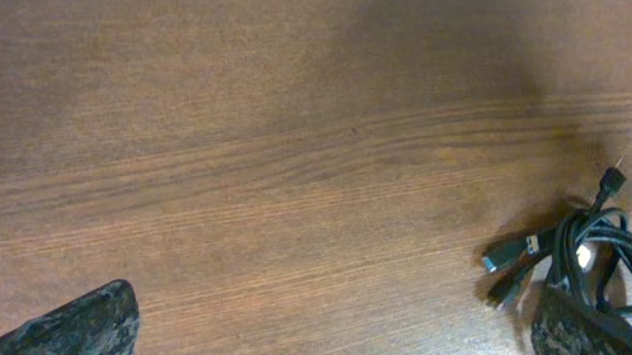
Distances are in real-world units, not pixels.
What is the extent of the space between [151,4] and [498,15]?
0.903 feet

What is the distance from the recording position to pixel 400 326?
278mm

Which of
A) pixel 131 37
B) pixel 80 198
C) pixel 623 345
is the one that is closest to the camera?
pixel 623 345

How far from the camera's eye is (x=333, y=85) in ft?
0.980

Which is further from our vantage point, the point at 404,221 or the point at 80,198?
the point at 404,221

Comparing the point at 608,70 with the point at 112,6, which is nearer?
the point at 112,6

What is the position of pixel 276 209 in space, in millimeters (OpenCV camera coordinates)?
(-26, 21, 276)

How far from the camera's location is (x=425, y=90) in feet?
1.026

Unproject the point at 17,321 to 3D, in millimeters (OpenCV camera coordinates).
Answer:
(-164, 79, 240)

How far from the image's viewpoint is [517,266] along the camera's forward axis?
11.81 inches

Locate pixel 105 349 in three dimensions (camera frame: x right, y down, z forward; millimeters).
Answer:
(-41, 34, 85)

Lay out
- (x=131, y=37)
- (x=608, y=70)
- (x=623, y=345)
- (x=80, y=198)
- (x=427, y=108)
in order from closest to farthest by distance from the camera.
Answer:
(x=623, y=345) → (x=80, y=198) → (x=131, y=37) → (x=427, y=108) → (x=608, y=70)

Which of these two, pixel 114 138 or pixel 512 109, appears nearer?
pixel 114 138

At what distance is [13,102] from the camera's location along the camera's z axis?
0.259 metres

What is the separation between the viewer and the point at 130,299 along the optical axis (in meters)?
0.094

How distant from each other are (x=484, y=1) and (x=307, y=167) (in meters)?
0.215

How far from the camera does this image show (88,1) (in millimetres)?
277

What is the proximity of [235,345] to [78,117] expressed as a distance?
171 millimetres

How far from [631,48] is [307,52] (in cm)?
31.1

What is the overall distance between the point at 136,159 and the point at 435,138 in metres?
0.208

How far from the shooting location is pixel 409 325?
27.9cm

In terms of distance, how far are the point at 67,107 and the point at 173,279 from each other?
12.6cm

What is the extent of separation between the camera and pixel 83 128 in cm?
26.3
